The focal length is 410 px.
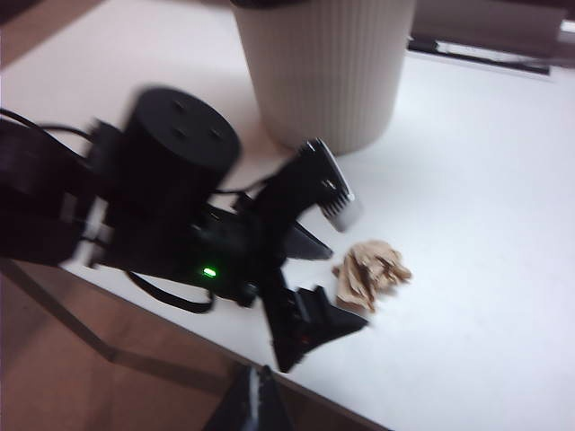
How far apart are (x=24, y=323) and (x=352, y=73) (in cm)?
132.8

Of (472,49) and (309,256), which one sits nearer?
(309,256)

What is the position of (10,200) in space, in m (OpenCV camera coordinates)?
(-0.137, -0.007, 0.199)

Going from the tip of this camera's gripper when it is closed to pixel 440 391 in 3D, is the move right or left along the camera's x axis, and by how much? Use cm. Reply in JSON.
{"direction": "right", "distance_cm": 13.6}

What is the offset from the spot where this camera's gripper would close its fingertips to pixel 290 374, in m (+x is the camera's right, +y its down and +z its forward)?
(0.007, 0.109, 0.275)

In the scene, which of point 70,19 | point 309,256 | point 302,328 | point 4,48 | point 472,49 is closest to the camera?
point 302,328

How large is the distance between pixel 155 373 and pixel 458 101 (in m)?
1.033

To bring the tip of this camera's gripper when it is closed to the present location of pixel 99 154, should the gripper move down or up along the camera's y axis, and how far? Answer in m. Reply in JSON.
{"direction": "up", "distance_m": 0.066}

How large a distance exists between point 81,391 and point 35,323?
0.982 feet

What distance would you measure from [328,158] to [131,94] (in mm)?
520

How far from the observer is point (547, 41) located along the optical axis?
655 millimetres

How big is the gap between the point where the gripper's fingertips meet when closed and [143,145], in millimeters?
136

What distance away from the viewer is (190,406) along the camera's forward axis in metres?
1.087

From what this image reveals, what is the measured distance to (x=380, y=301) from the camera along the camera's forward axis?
0.409 metres

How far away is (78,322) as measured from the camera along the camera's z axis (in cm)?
102.1

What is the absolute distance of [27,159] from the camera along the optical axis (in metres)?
0.206

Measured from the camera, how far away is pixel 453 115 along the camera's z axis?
575 millimetres

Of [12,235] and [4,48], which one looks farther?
[4,48]

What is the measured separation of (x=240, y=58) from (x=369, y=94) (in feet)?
1.073

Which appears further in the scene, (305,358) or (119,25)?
(119,25)

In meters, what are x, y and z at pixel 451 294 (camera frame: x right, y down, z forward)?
(0.158, 0.079, 0.407)

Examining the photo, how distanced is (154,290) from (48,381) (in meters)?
1.142

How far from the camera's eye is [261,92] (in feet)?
1.649

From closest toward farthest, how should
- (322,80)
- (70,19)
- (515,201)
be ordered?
1. (322,80)
2. (515,201)
3. (70,19)

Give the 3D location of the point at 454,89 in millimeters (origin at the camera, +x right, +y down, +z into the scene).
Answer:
(240, -186, 611)

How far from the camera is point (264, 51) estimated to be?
0.434m

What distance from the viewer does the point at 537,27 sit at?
0.650m
